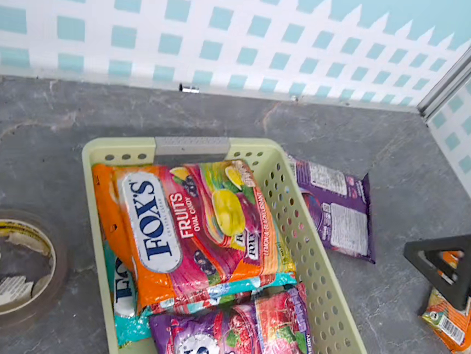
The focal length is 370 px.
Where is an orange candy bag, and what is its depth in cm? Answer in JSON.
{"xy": [185, 220], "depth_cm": 33.3}
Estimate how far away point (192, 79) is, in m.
0.579
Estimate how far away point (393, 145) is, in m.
0.702
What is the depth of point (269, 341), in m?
0.340
